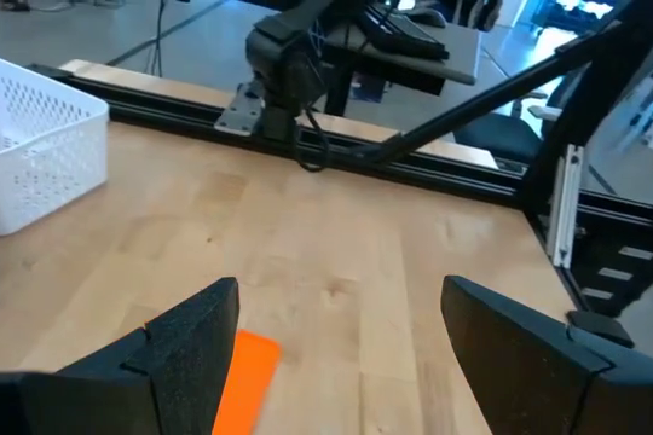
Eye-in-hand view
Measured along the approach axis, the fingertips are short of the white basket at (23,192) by 221 millimetres.
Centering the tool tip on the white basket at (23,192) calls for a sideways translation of 248 millimetres left.
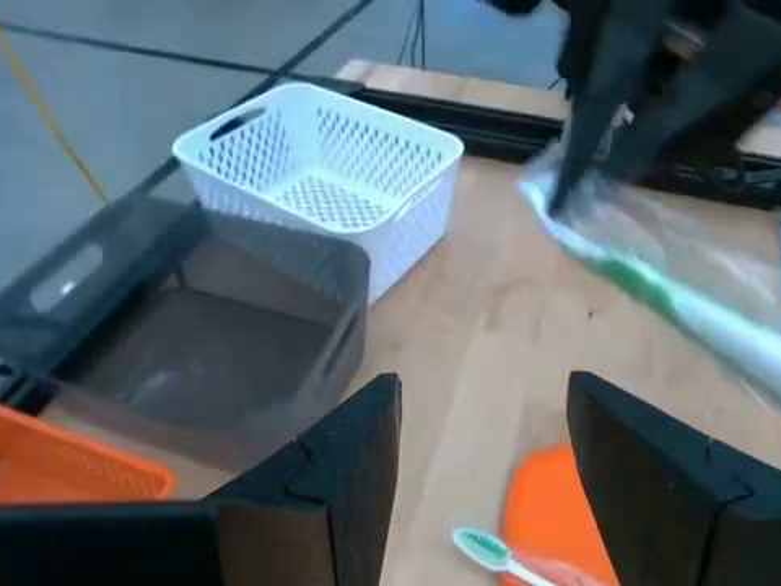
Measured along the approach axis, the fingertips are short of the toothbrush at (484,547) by 123 millimetres.
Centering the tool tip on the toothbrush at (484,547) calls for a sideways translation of 17 millimetres right.
